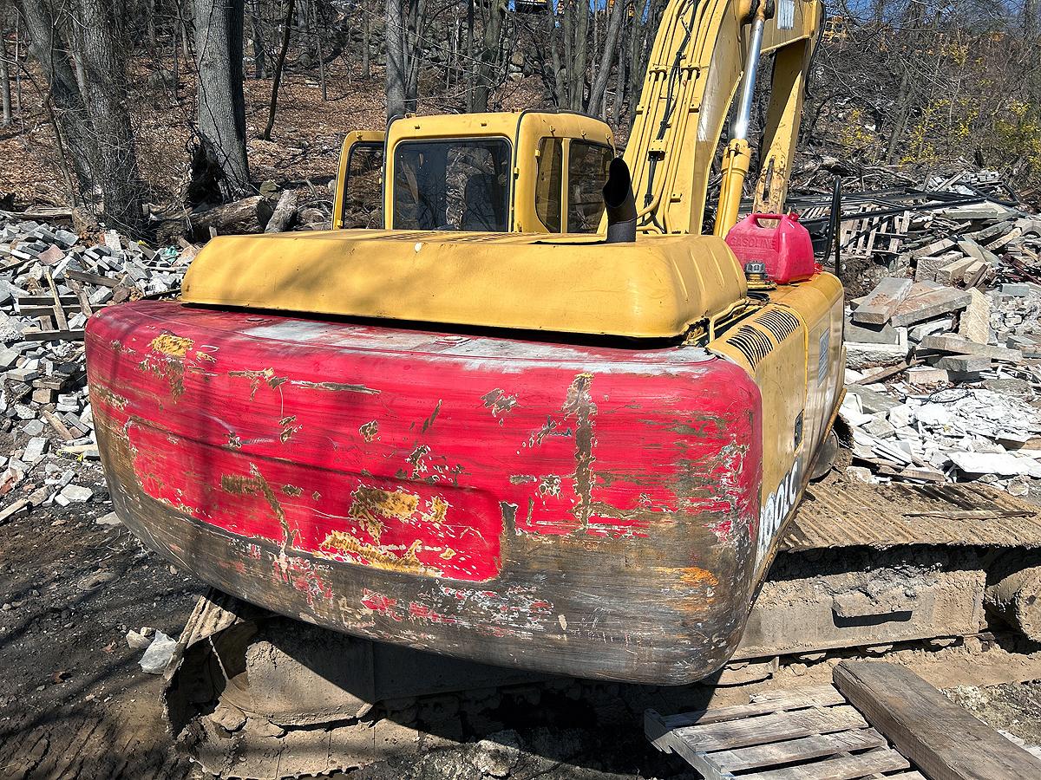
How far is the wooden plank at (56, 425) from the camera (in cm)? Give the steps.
Endpoints: (43, 408), (71, 440)
Real span: about 35.3 cm
Apparent span = sqrt((71 - 43)^2 + (440 - 408)^2) = 43 px
Focal length: about 830 px
Depth = focal length * real span / apparent span = 830 * 35.3 / 43 = 681.4 cm
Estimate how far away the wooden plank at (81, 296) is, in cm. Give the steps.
Endpoints: (72, 280), (90, 315)
Real span: about 41.7 cm
Apparent span = sqrt((90 - 72)^2 + (315 - 280)^2) = 39 px
Depth = focal length * real span / apparent span = 830 * 41.7 / 39 = 887.5 cm
